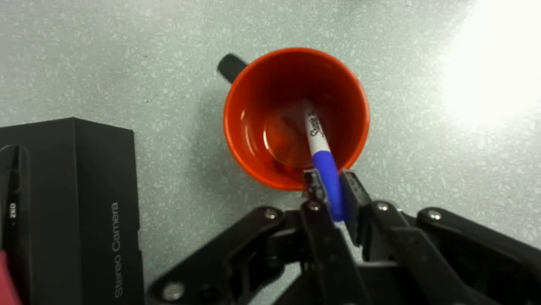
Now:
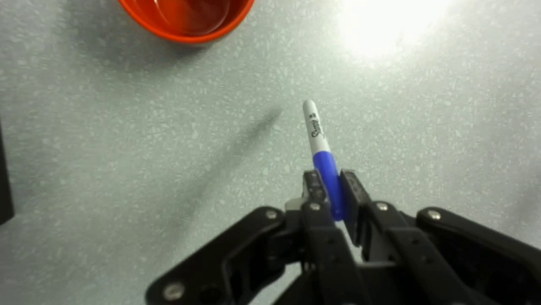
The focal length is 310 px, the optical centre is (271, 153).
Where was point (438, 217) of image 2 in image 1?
on the gripper
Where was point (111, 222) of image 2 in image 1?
out of view
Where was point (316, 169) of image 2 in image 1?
on the gripper
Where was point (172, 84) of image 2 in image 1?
hidden
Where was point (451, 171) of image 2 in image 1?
out of view
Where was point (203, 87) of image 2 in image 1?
hidden
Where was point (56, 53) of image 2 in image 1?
[188, 193]
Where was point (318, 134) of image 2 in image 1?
moved
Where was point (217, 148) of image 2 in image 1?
hidden
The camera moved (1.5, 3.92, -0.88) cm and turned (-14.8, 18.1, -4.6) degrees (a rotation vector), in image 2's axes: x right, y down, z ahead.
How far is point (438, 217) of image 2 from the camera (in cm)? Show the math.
Same point in image 1: it moves with the camera, so can't triangulate
Depth ≈ 11.7 cm
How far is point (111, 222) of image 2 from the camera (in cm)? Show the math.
Same point in image 1: out of view, so can't triangulate
Depth ≈ 28.6 cm
